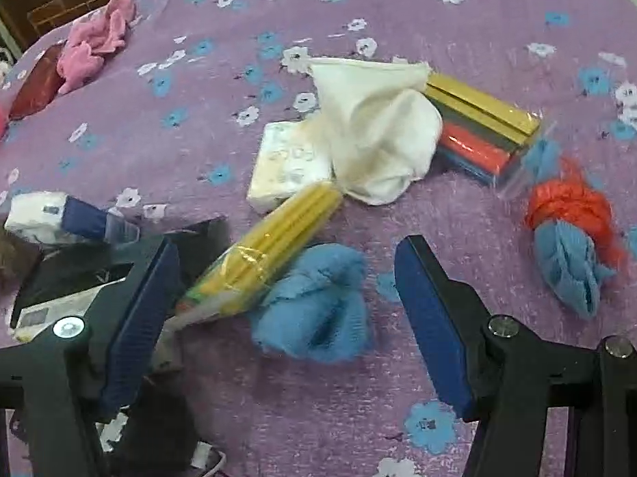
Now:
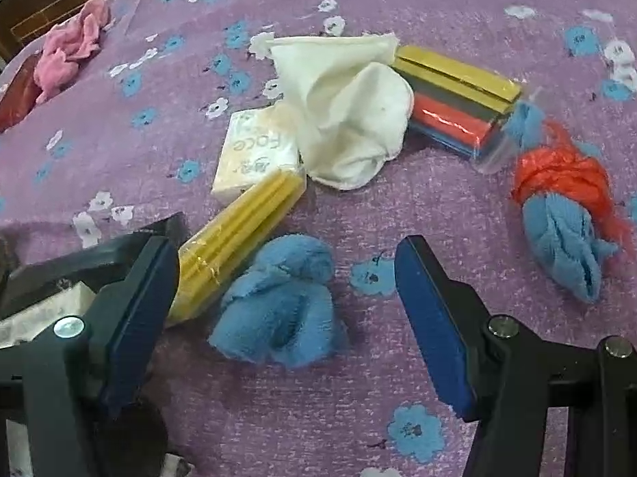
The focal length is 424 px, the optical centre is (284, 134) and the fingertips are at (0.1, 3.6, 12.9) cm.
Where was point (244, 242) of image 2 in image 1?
[287, 248]
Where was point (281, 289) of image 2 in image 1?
[323, 293]
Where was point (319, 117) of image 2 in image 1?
[358, 137]
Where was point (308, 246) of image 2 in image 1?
[348, 255]
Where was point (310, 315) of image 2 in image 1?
[346, 317]
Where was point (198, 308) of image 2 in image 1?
[242, 306]
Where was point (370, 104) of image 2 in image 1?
[404, 128]
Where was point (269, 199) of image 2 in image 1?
[310, 210]
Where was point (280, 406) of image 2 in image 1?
[306, 400]
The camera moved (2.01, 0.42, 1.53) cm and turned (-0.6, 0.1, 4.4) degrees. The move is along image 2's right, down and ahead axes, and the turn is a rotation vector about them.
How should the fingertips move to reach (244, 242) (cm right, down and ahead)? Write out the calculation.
Same point in image 1: (287, 248)
Lens distortion: small
With the camera's turn undone = (287, 248) rotated by (0.6, -0.1, -4.4) degrees = (295, 243)
Disparity in x = 295 - 244 = 51 px
Pixels from centre = 295 - 284 = 11 px
Depth = (focal length · move right - pixels from centre · move ahead) / disparity = (424 · 2.01 - 11 · 1.53) / 51 = (852.24 - 16.83) / 51 = 835.41 / 51 = 16.4 cm
Right of the camera = (x - centre x) · depth / focal length = (244 - 284) · 16.4 / 424 = -1.5 cm
Down from the camera = (y - centre y) · depth / focal length = (242 - 134) · 16.4 / 424 = 4.2 cm
Offset = (right, down, depth) - fingertips = (-1.5, 4.2, 16.4) - (0.1, 3.6, 12.9) = (-1.6, 0.6, 3.5) cm
Between the fingers? no
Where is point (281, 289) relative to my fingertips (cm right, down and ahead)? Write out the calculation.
Same point in image 1: (323, 293)
Lens distortion: small
With the camera's turn undone = (323, 293) rotated by (0.6, -0.1, -4.4) degrees = (334, 285)
Disparity in x = 334 - 281 = 53 px
Pixels from centre = 334 - 284 = 50 px
Depth = (focal length · move right - pixels from centre · move ahead) / disparity = (424 · 2.01 - 50 · 1.53) / 53 = (852.24 - 76.5) / 53 = 775.74 / 53 = 14.6 cm
Right of the camera ≈ -0.1 cm
Down from the camera ≈ 5.6 cm
Offset = (right, down, depth) - fingertips = (-0.1, 5.6, 14.6) - (0.1, 3.6, 12.9) = (-0.2, 2.0, 1.7) cm
Between the fingers? no
